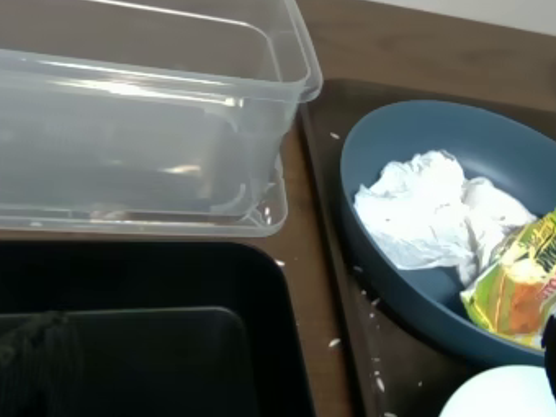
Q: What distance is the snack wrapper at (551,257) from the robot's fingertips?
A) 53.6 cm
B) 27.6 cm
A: B) 27.6 cm
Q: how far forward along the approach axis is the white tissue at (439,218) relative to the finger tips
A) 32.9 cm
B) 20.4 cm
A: B) 20.4 cm
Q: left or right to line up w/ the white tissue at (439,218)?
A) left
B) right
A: B) right
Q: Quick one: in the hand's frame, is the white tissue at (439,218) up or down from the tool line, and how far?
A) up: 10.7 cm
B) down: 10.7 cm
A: B) down: 10.7 cm
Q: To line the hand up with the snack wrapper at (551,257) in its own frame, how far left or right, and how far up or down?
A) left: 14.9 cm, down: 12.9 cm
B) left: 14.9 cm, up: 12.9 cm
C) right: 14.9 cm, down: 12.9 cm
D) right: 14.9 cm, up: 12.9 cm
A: C) right: 14.9 cm, down: 12.9 cm
